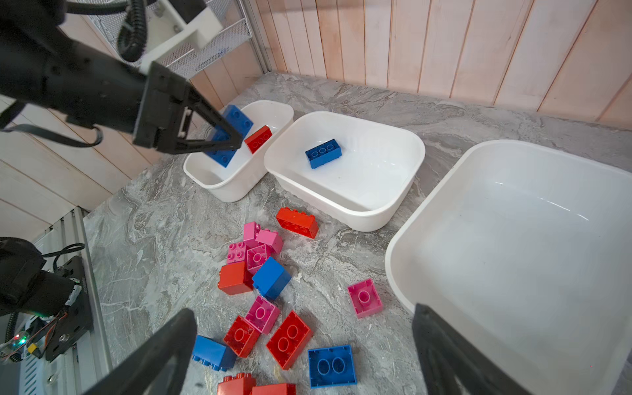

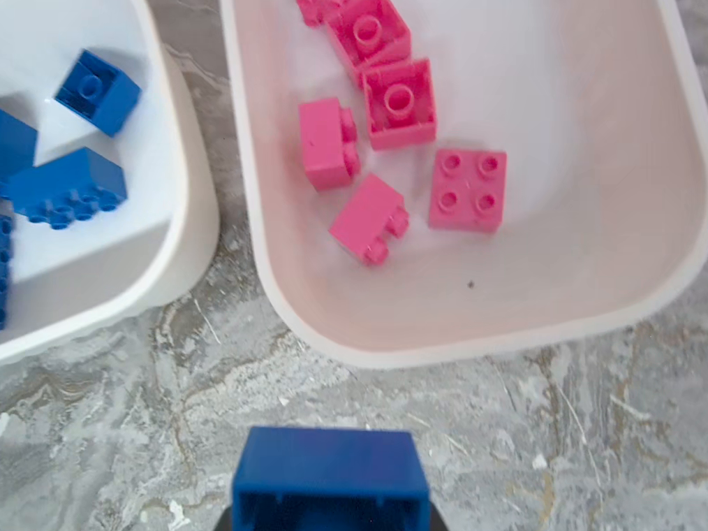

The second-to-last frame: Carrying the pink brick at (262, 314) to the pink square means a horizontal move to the right in the frame.
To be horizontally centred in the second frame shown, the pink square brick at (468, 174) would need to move left.
